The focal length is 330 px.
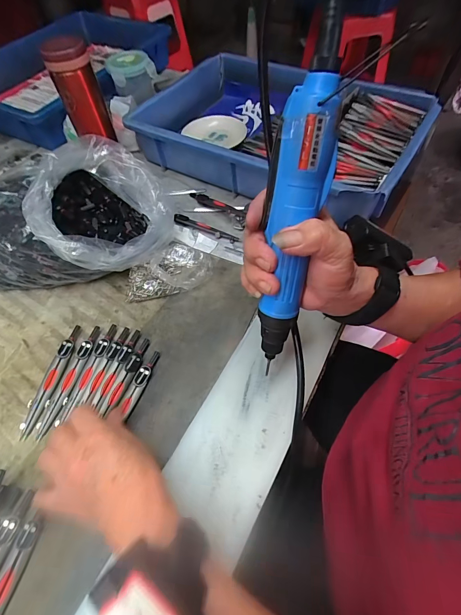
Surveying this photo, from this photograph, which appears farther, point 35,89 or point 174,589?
point 35,89

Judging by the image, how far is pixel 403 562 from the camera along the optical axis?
21.5 cm

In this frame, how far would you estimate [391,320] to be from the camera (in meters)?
0.314

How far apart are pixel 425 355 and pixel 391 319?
0.163 feet

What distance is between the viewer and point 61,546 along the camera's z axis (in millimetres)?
287

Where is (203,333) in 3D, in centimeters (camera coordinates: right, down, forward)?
(-3.3, 3.1, 40.3)

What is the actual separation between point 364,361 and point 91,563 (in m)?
0.420

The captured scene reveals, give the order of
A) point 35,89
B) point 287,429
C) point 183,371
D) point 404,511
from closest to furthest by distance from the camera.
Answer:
1. point 404,511
2. point 287,429
3. point 183,371
4. point 35,89

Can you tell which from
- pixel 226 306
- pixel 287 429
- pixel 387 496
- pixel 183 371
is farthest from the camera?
pixel 226 306

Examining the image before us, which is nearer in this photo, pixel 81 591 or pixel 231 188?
pixel 81 591

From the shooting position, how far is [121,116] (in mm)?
592

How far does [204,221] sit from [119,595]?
0.447 metres

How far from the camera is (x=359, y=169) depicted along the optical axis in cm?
51.6

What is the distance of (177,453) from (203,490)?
4.1 centimetres

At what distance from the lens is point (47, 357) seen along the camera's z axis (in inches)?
15.66

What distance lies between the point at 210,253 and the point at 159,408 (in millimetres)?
224

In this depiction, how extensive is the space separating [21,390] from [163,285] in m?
0.202

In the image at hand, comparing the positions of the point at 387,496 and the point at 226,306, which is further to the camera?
the point at 226,306

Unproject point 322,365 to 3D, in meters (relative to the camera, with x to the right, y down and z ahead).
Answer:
(0.102, 0.064, 0.364)

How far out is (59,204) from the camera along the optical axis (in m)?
0.435

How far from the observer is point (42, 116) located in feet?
1.948

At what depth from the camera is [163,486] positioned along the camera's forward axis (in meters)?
0.254

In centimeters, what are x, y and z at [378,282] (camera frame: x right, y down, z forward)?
(12.7, -2.1, 28.4)
